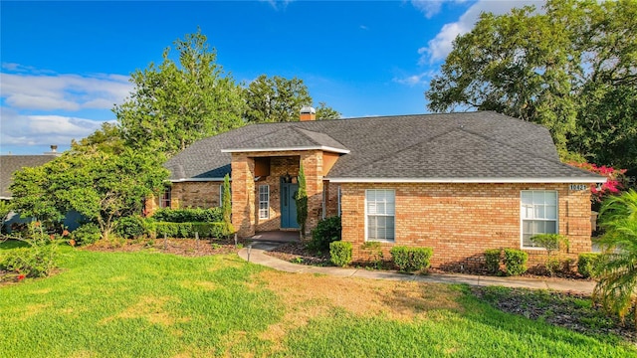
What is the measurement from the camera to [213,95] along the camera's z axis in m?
37.5

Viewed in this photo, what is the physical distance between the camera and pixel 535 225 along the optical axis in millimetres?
10938

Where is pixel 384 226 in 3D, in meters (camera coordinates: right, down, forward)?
(2.15, 1.54, 12.32)

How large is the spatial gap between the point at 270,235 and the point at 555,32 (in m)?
24.0

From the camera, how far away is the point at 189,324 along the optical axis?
723 centimetres

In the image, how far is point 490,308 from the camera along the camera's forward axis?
7.84m

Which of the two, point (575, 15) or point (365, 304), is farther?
point (575, 15)

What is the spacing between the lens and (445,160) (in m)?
12.2

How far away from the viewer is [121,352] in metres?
6.13

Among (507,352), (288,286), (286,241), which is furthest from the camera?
(286,241)

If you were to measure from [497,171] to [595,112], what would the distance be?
1915 centimetres

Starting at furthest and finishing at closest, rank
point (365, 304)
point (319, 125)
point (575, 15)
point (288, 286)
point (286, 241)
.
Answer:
point (575, 15), point (319, 125), point (286, 241), point (288, 286), point (365, 304)

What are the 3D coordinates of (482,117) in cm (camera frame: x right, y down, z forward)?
(823, -308, 1906)

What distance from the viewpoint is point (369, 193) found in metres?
12.4

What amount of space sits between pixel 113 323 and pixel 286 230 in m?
12.5

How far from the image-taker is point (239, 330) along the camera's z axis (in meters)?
6.92

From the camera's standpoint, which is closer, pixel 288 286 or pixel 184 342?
pixel 184 342

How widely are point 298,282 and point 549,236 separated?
694 centimetres

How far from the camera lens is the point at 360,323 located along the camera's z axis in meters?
7.10

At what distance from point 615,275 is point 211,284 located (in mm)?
8832

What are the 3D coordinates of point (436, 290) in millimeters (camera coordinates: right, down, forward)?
(2865, 2720, 9211)

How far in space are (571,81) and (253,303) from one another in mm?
29243

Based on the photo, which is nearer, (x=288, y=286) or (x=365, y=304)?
(x=365, y=304)
